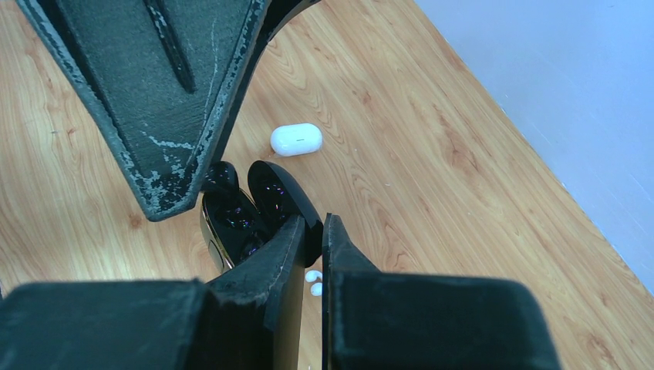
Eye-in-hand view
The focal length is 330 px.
Tell me if the spot at [311, 288] is farther away than the spot at [429, 19]. (yes/no)
No
Tell me if the spot at [123, 101] is farther away than the spot at [514, 121]. (yes/no)
No
Tell me if the spot at [45, 85] is farther away than the spot at [483, 181]. (yes/no)
No
How far back from the lens is the spot at [546, 95]? Use a full sentence.
In camera coordinates, the spot at [546, 95] has a depth of 20.3 inches.
Report the point-to-point distance between the spot at [514, 121] and the spot at [483, 181]. Use a full sentence.
The segment joining the spot at [514, 121] and the spot at [483, 181] has a length of 6.2 inches.
Using depth, how far is the spot at [311, 288] from the spot at [45, 85]? Use a full sentence.
The real-world distance between the spot at [311, 288] and the spot at [45, 85] is approximately 15.2 inches.
